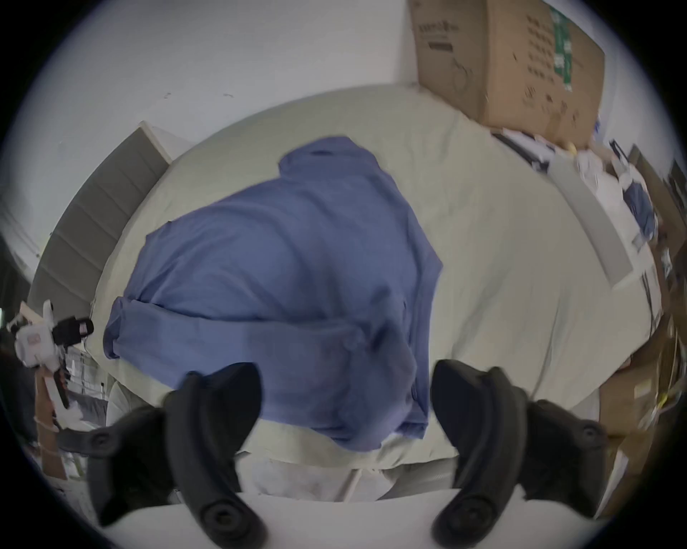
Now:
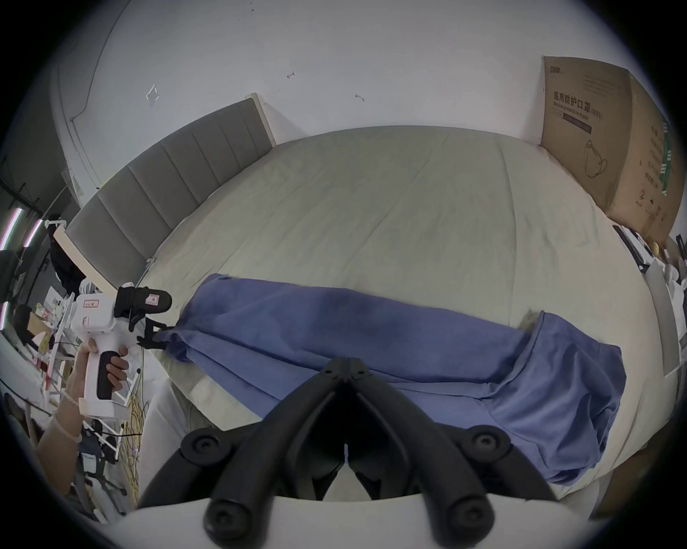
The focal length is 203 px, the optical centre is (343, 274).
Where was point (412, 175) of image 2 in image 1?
[246, 161]
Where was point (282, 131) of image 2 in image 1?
[174, 147]
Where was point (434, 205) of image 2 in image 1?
[248, 184]
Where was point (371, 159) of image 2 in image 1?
[224, 157]
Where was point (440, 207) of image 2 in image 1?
[252, 184]
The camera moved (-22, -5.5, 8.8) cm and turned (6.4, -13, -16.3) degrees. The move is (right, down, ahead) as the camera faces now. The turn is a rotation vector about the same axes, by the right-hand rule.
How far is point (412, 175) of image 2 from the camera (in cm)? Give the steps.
Same point in image 1: (246, 161)
Lens distortion: too large to triangulate
Depth by eye ≈ 41.6 cm
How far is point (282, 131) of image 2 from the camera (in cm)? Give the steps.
Same point in image 1: (174, 147)
Lens distortion: too large to triangulate
Depth by eye ≈ 99.3 cm
